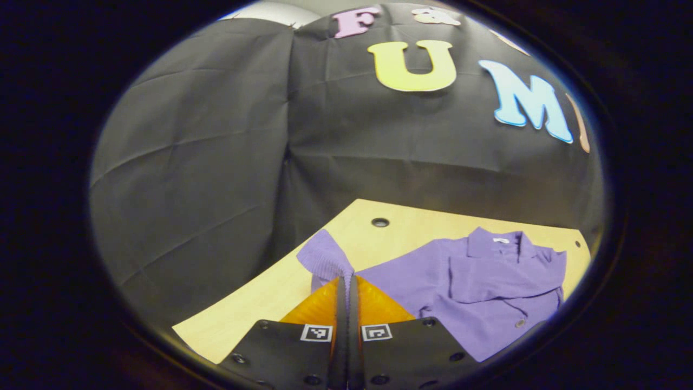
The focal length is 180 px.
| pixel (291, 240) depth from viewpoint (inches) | 41.4 |
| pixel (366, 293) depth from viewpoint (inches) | 4.2 |
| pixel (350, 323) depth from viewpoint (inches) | 2.7 |
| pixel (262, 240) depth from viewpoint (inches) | 33.3 |
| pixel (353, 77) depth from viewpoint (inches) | 22.6 |
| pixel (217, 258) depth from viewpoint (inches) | 23.2 |
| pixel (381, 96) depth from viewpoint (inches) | 21.6 |
